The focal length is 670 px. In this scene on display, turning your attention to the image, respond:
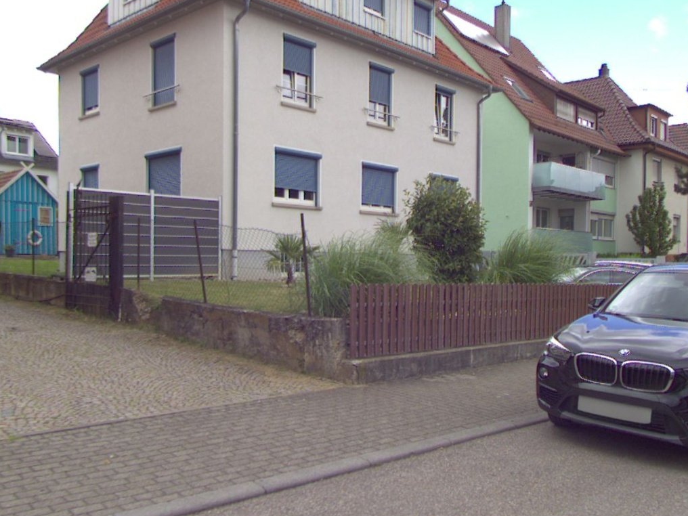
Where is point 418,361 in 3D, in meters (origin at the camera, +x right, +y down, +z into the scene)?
(0.94, 1.29, 8.66)

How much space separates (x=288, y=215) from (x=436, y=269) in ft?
22.2

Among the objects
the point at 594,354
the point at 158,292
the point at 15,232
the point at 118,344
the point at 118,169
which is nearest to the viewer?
the point at 594,354

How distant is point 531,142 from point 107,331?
23.4 metres

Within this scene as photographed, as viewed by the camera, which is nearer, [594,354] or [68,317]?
[594,354]

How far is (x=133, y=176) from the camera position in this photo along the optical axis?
18.5m

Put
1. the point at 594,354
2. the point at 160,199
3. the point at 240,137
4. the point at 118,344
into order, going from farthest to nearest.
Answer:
the point at 240,137 → the point at 160,199 → the point at 118,344 → the point at 594,354

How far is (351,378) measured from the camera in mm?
7906

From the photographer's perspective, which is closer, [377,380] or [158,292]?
[377,380]

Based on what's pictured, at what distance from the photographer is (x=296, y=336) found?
8.46 m

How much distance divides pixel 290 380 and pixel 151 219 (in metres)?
7.71

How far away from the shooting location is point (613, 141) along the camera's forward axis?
3581 centimetres

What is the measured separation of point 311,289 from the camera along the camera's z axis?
358 inches

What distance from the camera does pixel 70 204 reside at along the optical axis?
1237 centimetres

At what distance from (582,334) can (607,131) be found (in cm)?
3374

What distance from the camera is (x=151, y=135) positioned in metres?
17.8

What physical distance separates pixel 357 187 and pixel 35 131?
37646 millimetres

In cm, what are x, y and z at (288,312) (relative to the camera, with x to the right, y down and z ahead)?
(-72, 67, 852)

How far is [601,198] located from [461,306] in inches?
1135

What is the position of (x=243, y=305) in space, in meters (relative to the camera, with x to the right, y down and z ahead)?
(-1.38, 0.63, 9.13)

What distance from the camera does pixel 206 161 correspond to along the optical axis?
16.2 metres

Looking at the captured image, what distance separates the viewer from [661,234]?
3543 cm

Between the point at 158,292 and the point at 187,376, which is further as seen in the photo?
the point at 158,292
